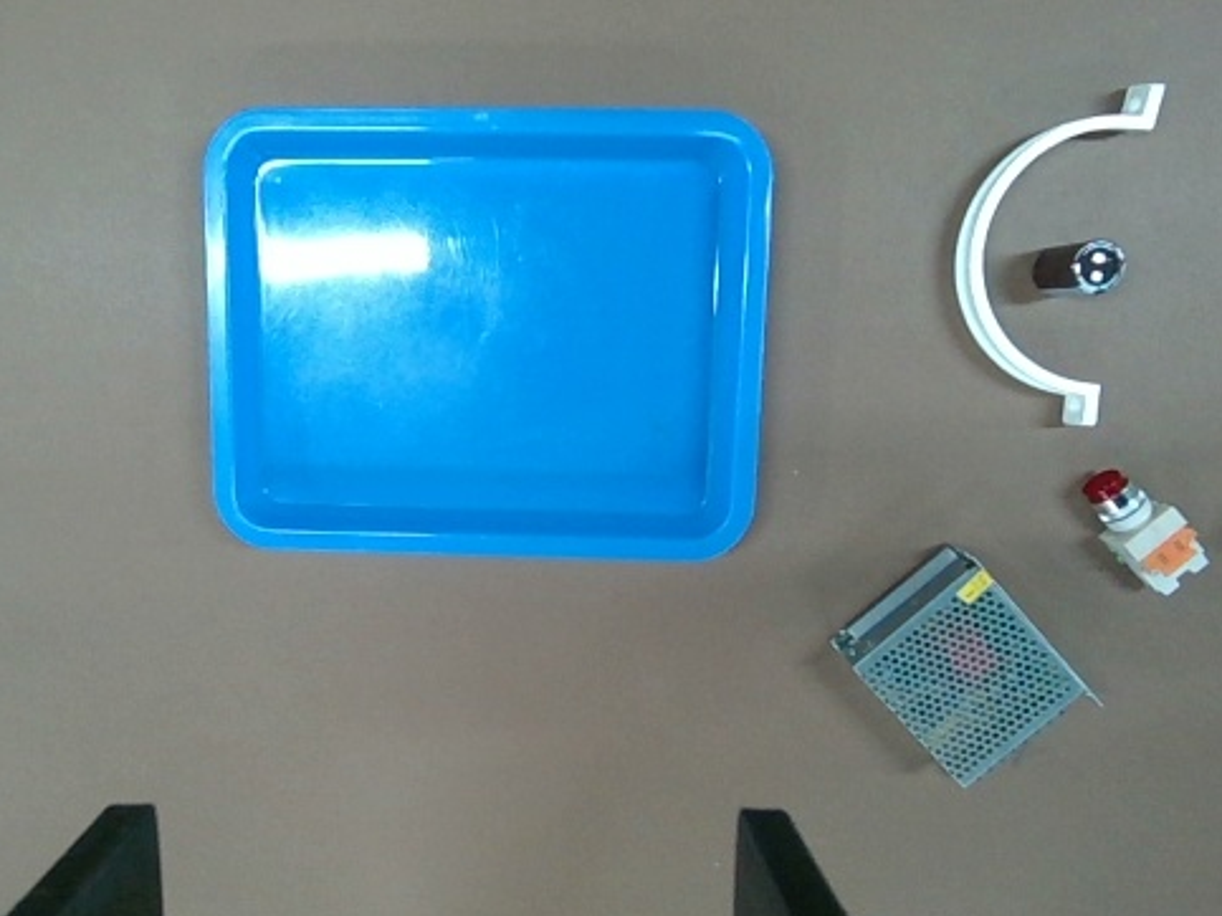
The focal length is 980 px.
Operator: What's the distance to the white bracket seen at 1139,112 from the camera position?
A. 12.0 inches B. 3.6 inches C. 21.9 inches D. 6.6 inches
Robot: C.
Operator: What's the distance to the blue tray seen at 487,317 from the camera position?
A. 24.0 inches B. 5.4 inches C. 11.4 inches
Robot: A.
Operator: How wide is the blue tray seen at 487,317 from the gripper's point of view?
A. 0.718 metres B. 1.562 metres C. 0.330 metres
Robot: C.
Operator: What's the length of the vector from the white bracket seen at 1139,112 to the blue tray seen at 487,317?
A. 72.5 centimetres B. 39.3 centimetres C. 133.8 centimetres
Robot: B.
